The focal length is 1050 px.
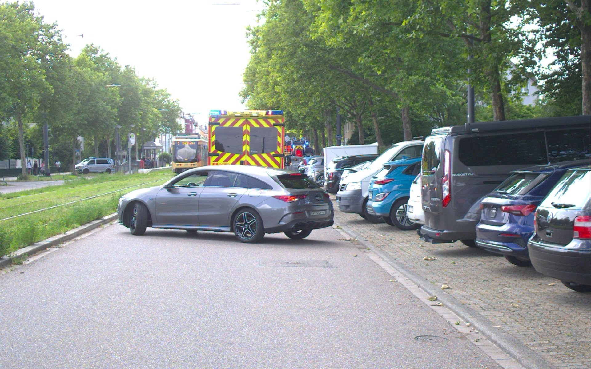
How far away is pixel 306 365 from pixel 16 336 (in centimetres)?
273

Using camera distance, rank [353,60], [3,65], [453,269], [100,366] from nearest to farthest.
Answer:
[100,366], [453,269], [353,60], [3,65]

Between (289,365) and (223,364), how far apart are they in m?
0.50

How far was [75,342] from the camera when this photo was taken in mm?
8734

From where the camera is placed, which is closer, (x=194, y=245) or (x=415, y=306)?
(x=415, y=306)

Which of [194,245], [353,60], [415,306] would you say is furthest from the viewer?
[353,60]

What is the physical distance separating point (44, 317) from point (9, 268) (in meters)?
4.27

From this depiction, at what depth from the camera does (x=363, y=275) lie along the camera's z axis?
14386 mm

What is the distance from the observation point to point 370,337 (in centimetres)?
921

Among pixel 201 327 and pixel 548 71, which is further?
pixel 548 71

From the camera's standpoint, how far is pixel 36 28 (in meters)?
75.0

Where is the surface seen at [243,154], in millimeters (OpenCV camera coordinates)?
(-1408, -725, 29700)

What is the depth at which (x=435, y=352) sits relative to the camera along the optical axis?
8646mm

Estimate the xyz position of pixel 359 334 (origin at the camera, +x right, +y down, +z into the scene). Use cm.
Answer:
(60, 137, 949)

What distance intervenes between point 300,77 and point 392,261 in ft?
147

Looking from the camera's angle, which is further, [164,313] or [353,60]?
[353,60]

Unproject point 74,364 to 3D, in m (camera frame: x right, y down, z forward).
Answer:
(-1.63, 1.36, 7.85)

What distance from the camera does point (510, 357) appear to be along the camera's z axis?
27.7 feet

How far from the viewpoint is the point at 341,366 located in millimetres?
8018

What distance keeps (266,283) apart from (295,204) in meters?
6.19

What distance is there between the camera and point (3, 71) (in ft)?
234

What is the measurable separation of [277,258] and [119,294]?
4935mm

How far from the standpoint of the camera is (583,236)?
10.2m
